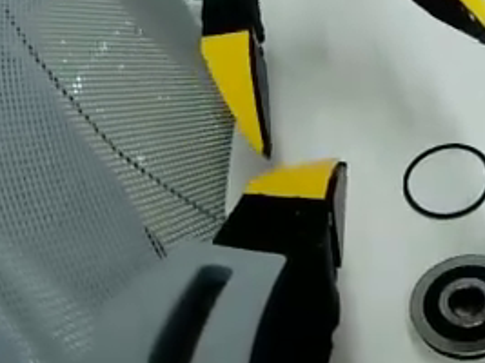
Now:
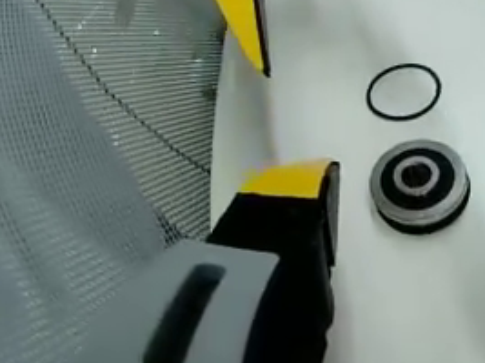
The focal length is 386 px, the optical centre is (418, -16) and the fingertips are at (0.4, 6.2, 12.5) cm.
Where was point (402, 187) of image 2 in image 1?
[449, 316]
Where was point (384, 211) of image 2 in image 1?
[428, 339]
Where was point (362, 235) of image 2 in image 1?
[397, 352]
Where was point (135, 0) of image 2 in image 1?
[138, 50]
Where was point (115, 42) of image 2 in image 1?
[119, 96]
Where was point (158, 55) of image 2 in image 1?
[164, 114]
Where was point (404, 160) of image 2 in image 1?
[452, 282]
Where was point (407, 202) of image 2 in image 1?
[456, 333]
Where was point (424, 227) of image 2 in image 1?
[472, 356]
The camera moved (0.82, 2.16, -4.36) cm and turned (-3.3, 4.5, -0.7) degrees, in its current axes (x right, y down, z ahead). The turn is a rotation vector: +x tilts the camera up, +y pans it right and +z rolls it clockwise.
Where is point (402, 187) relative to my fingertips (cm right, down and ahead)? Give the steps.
Match in image 1: (449, 316)
Lens distortion: too large to triangulate
Depth ≈ 14.2 cm
Right of the camera ≈ -0.7 cm
Down from the camera ≈ 8.3 cm
Offset = (right, down, depth) - fingertips = (-0.7, 8.3, 14.2) - (0.4, 6.2, 12.5) = (-1.1, 2.1, 1.7) cm
Between the fingers? no
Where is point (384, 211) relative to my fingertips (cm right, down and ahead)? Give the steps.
Match in image 1: (428, 339)
Lens distortion: too large to triangulate
Depth ≈ 13.7 cm
Right of the camera ≈ -1.4 cm
Down from the camera ≈ 9.2 cm
Offset = (right, down, depth) - fingertips = (-1.4, 9.2, 13.7) - (0.4, 6.2, 12.5) = (-1.8, 3.0, 1.2) cm
Between the fingers? no
